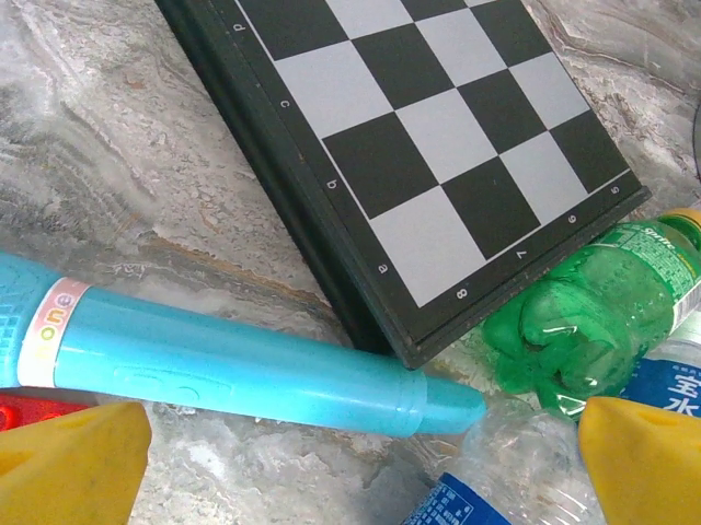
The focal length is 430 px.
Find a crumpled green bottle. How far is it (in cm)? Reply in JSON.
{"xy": [579, 317], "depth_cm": 17.2}
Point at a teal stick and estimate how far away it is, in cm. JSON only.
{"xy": [241, 366], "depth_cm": 15.1}
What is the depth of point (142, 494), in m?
0.159
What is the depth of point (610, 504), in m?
0.083
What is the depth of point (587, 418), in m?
0.090
